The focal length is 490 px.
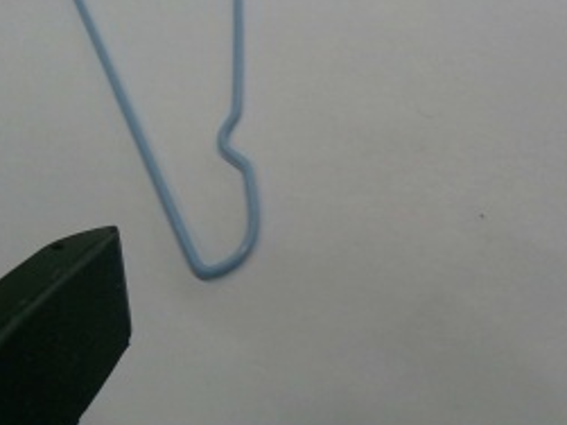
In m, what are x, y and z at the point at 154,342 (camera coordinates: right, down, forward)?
(-0.051, 0.052, 0.199)

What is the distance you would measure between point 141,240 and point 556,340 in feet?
0.576

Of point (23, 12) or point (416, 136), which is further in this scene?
point (23, 12)

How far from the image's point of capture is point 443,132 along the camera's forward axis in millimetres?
228

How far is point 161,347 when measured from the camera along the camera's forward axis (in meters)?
0.198

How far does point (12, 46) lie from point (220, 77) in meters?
0.141

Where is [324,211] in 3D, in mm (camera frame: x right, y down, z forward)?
(18, 0, 217)

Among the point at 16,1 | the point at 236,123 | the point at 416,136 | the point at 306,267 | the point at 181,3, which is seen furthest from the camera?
the point at 16,1

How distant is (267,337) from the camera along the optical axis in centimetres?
19.2

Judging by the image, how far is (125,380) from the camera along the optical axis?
0.632 ft

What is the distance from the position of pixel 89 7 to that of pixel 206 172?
0.534 ft

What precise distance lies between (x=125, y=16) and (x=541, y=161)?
0.833ft

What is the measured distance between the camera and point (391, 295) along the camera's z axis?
19.2cm

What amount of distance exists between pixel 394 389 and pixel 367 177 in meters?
0.094

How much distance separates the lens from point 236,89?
0.264 metres

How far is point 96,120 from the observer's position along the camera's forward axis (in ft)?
0.882

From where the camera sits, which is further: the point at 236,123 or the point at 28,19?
the point at 28,19

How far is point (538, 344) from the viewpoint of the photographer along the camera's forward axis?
0.173 meters

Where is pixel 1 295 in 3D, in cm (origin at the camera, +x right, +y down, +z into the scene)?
(-3.8, 1.1, 6.9)

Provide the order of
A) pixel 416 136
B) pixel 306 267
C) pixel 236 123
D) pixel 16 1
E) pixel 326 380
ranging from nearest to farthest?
pixel 326 380, pixel 306 267, pixel 416 136, pixel 236 123, pixel 16 1

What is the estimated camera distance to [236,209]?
8.86 inches

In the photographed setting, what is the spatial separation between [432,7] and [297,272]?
0.176 meters

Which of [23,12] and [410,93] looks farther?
[23,12]
